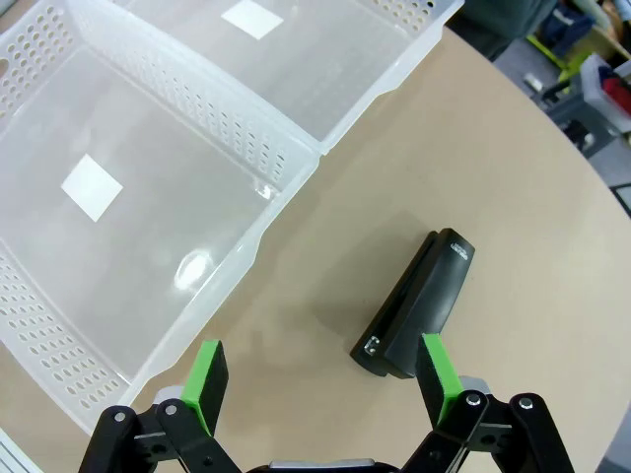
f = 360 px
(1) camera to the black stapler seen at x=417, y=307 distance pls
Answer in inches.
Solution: 8.9 in.
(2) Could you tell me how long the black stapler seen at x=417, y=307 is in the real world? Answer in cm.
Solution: 11.9 cm.
